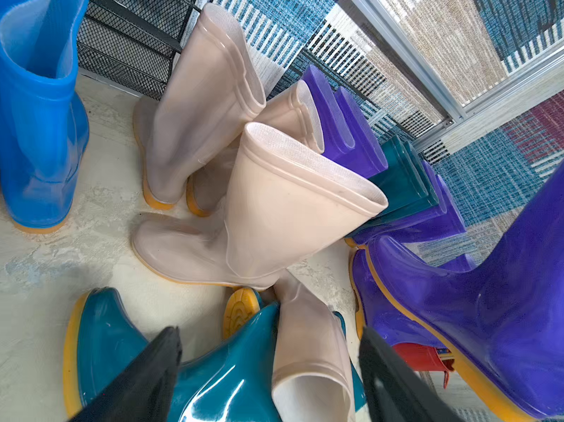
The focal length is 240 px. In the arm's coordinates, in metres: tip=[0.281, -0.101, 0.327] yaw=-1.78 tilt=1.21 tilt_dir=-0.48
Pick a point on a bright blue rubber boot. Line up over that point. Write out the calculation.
Bright blue rubber boot: pixel (41, 125)
Where the gripper would land: (126, 380)
Offset right in the image ≈ -0.130 m
Offset up in the image ≈ 0.115 m
Image right, in the arm's axes = (cos(yaw), sin(yaw)) = (cos(-1.78), sin(-1.78)) = (-0.208, -0.978)
Image up, in the arm's axes = (-sin(yaw), cos(yaw)) = (0.978, -0.208)
Move = offset right × image right + offset up × image up = -0.130 × (-0.208, -0.978) + 0.115 × (0.978, -0.208) = (0.140, 0.103) m
Goal = tip + move = (0.281, -0.101) + (0.140, 0.103) = (0.421, 0.002) m
Distance to move = √(0.140² + 0.103²) = 0.174 m
Lined up before the move (within 0.02 m)? 0.174 ≥ 0.02, so no
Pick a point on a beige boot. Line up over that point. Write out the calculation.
Beige boot: pixel (213, 97)
Where the gripper would land: (126, 380)
Offset right in the image ≈ -0.028 m, ignoring height (the point only appears right of the landing spot because of the viewpoint)
Offset up in the image ≈ 0.268 m
Image right, in the arm's axes = (cos(yaw), sin(yaw)) = (cos(-1.78), sin(-1.78)) = (-0.208, -0.978)
Image up, in the arm's axes = (-sin(yaw), cos(yaw)) = (0.978, -0.208)
Move = offset right × image right + offset up × image up = -0.028 × (-0.208, -0.978) + 0.268 × (0.978, -0.208) = (0.268, -0.028) m
Goal = tip + move = (0.281, -0.101) + (0.268, -0.028) = (0.549, -0.129) m
Distance to move = √(0.268² + (-0.028)²) = 0.269 m
Lined up before the move (within 0.02 m)? 0.269 ≥ 0.02, so no
